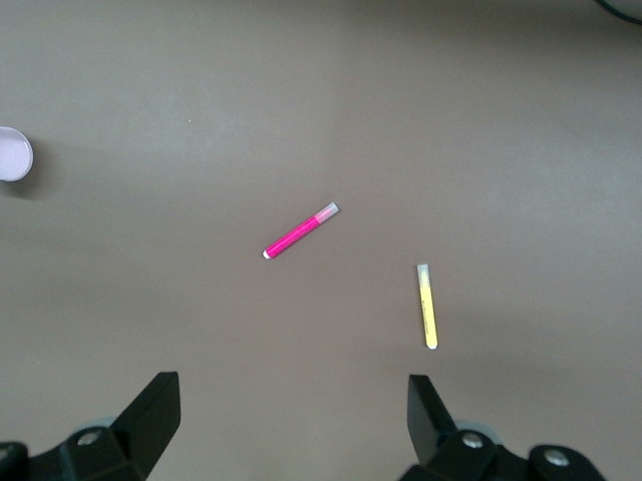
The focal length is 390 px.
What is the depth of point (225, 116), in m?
0.58
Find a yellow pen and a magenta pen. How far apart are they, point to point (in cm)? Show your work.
Yellow pen: at (422, 270), depth ≈ 59.6 cm
Magenta pen: at (328, 210), depth ≈ 59.1 cm
Offset across the image ≈ 17.1 cm
Depth offset = 59.6 - 59.1 = 0.5 cm
Distance = √(offset across the image² + depth offset²) = √(17.1² + 0.5²) = 17.1 cm
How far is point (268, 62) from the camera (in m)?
0.57
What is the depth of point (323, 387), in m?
0.63
